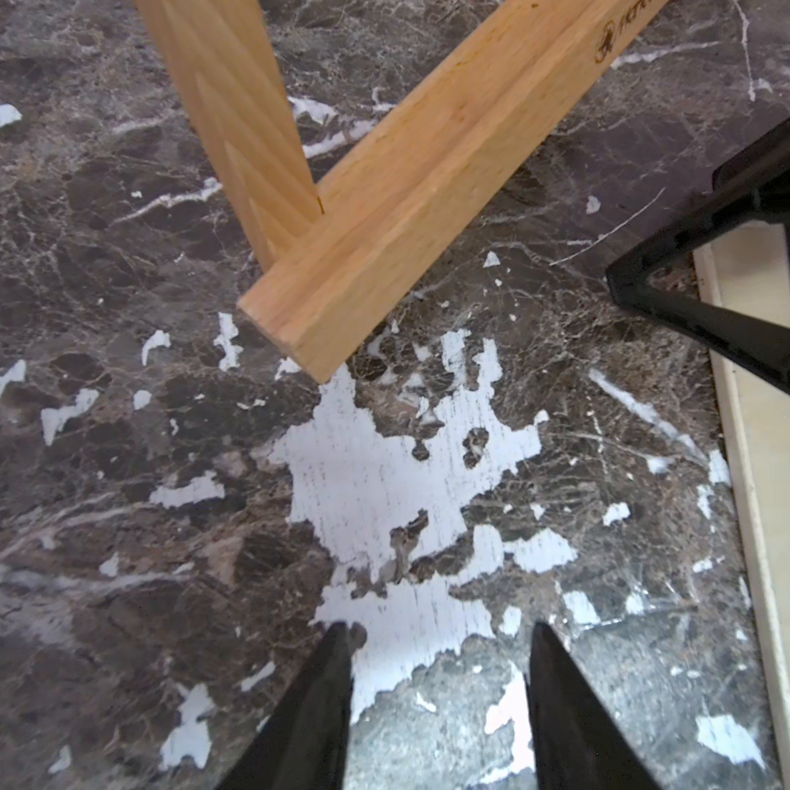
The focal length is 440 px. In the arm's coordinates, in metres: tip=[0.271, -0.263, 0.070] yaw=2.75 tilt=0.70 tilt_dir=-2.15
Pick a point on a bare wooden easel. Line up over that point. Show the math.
Bare wooden easel: at (345, 237)
Where the gripper would land: (413, 589)
Error right in the picture ~ -0.024 m
Error up in the picture ~ 0.093 m
Picture right, in the arm's axes = (cos(yaw), sin(yaw)) = (cos(2.75), sin(2.75)) = (-0.924, 0.382)
Picture up, in the arm's axes = (-sin(yaw), cos(yaw)) = (-0.382, -0.924)
Move = error right * picture right + error up * picture up = -0.024 * (-0.924, 0.382) + 0.093 * (-0.382, -0.924) = (-0.013, -0.095) m
Target = tip + move = (0.271, -0.263) + (-0.013, -0.095) = (0.258, -0.358) m
Length of the move = sqrt((-0.013)**2 + (-0.095)**2) = 0.096 m
Already lined up (within 0.02 m)? 0.096 >= 0.02, so no
